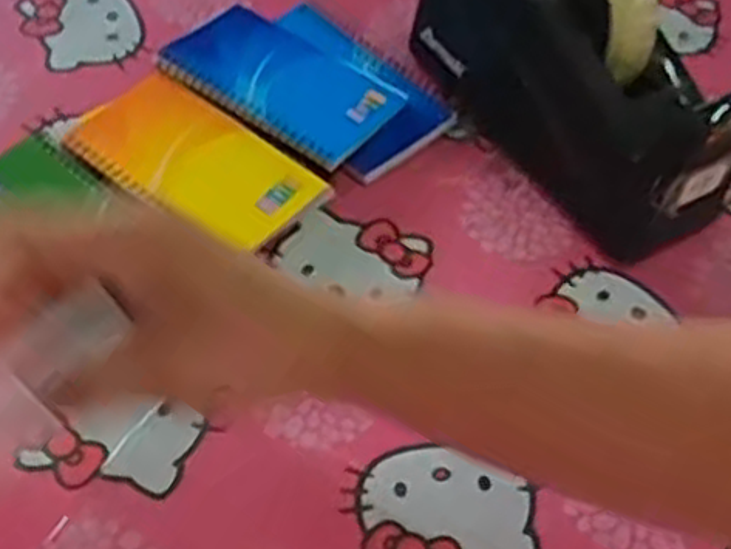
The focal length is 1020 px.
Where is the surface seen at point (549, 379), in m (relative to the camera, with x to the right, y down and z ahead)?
(0.059, 0.034, 0.336)

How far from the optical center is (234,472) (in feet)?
1.51

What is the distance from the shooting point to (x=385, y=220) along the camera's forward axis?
0.57 metres

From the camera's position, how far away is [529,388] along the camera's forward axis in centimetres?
33.6

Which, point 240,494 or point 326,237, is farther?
point 326,237

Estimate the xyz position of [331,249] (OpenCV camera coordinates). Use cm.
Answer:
(-1.9, -1.3, 55.3)

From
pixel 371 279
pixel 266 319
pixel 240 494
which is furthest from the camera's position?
pixel 371 279

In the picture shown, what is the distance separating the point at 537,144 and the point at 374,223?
4.19 inches

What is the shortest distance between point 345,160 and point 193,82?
0.331 ft

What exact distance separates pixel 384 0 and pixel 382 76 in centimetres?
8.4

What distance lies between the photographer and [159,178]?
0.55 metres

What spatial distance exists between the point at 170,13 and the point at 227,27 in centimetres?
4.6

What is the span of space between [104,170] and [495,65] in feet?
0.75

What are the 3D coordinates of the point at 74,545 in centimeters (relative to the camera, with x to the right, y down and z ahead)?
(-12.6, 11.8, 42.9)

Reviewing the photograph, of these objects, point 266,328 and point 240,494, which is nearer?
point 266,328

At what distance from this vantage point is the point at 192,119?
0.58 m

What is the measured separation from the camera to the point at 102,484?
17.74 inches

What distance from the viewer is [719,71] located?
71.1cm

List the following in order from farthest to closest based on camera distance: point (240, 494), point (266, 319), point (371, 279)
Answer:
point (371, 279), point (240, 494), point (266, 319)

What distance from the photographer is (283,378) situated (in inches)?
12.46

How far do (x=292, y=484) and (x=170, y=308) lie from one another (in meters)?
0.20

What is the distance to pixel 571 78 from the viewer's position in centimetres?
56.7

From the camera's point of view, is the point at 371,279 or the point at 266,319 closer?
the point at 266,319
